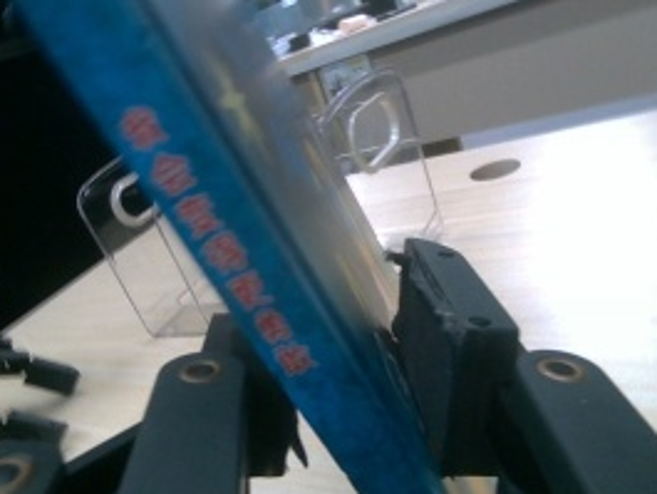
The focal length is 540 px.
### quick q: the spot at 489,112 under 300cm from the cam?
yes

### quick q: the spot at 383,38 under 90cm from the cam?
no

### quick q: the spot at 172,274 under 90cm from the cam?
yes

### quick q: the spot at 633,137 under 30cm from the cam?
no

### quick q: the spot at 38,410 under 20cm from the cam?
no

